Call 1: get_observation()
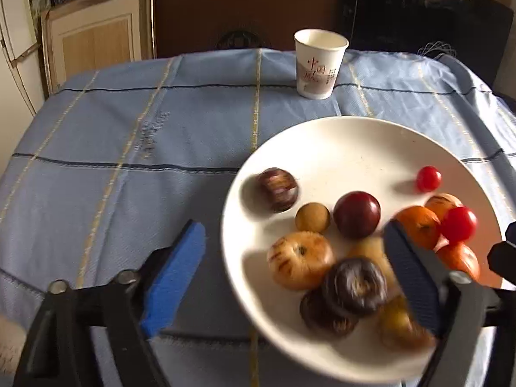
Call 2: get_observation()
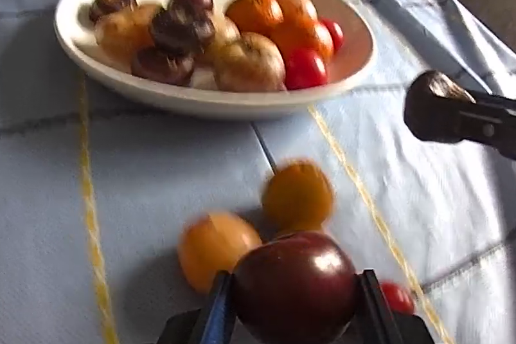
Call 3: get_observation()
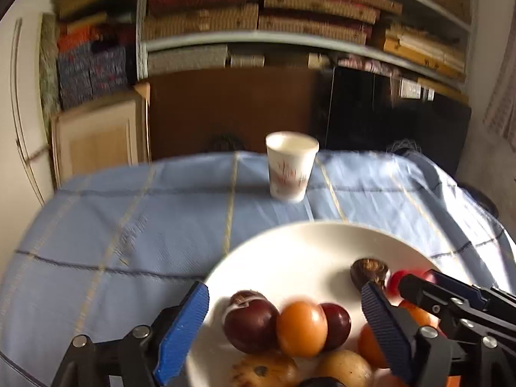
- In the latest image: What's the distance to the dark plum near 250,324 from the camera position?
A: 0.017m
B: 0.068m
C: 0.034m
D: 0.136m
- D
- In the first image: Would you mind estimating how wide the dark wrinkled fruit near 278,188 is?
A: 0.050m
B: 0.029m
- B
